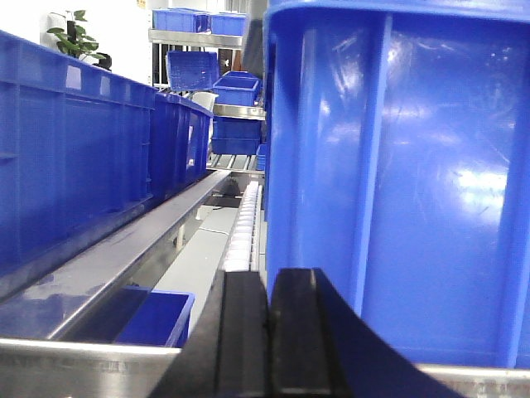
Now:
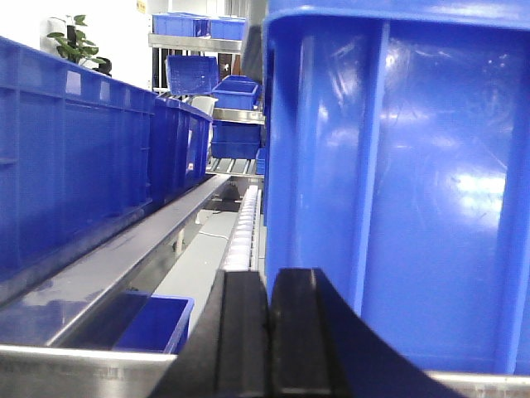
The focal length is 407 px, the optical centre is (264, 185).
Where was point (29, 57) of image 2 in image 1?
[29, 51]
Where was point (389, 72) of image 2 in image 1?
[391, 66]
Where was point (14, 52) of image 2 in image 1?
[14, 46]
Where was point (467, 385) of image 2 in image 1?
[466, 379]
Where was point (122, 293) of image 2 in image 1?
[123, 288]
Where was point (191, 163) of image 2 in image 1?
[192, 159]
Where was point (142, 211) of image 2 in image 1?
[142, 207]
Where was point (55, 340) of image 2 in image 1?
[55, 333]
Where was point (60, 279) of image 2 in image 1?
[60, 274]
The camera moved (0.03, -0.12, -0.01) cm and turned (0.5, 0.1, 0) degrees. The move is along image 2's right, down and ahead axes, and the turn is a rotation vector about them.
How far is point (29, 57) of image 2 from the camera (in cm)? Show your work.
Match in image 1: (29, 51)
Lens distortion: small
Corrected for the turn = (29, 51) rotated by (-0.5, -0.1, 0) degrees = (29, 55)
Shift in y = 55 - 57 = -2 px, too small to triangulate
Estimated depth ≈ 27.6 cm
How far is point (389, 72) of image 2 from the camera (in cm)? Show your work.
Match in image 1: (391, 66)
Lens distortion: small
Corrected for the turn = (391, 66) rotated by (-0.5, -0.1, 0) degrees = (390, 70)
Shift in y = 70 - 72 = -2 px, too small to triangulate
Estimated depth ≈ 16.4 cm
